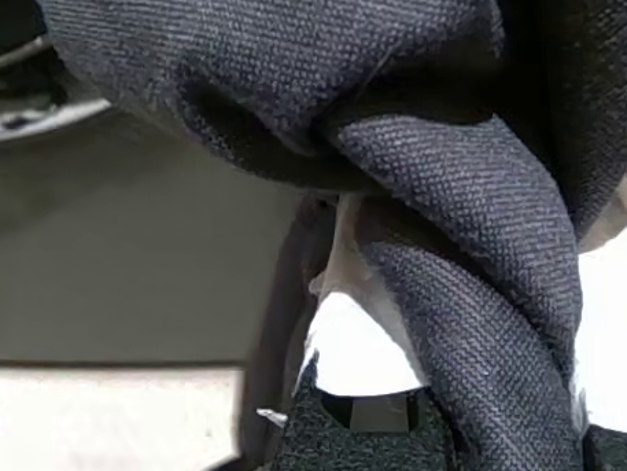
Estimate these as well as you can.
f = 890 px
Identify the one closer to the camera: the spot at pixel (236, 316) or the spot at pixel (56, 136). Answer in a sentence.
That would be the spot at pixel (56, 136).
how far away is the spot at pixel (232, 209) from the camera in this shot
Report lengths in inches. Answer in a sentence.
I'd say 26.8 inches.
How far does the spot at pixel (4, 125) sit from the spot at pixel (166, 199), in inches? Answer in a sentence.
I get 4.9 inches.
